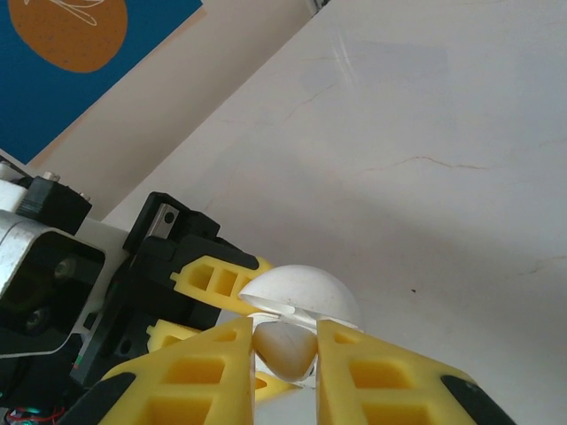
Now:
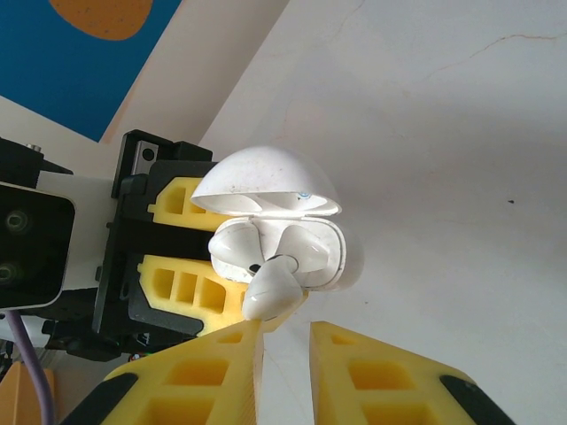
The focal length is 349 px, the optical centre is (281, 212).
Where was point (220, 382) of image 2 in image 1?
on the gripper
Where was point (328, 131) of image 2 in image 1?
[268, 201]
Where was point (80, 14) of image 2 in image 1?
[41, 40]
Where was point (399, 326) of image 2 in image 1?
[311, 393]
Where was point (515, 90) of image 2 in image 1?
[423, 200]
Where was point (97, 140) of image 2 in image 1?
[25, 162]
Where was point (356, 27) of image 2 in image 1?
[305, 116]
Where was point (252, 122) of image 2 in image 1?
[196, 177]
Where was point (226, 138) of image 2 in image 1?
[167, 187]
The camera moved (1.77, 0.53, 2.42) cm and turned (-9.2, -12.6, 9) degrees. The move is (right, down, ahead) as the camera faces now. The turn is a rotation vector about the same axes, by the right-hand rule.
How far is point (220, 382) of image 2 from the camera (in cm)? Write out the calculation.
Match in image 1: it moves with the camera, so can't triangulate
Depth by eye ~ 7.1 cm
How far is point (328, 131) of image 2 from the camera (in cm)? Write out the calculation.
Match in image 1: (268, 201)
Lens distortion: small
With the camera's turn undone = (268, 201) rotated by (9.2, 12.6, -9) degrees = (340, 140)
Shift in x = 340 - 328 = 12 px
Pixels from centre = 340 - 281 = 59 px
Depth = (focal length * move right - pixels from centre * move ahead) / shift = (349 * 1.77 - 59 * 2.42) / 12 = (617.73 - 142.78) / 12 = 474.95 / 12 = 39.6 cm
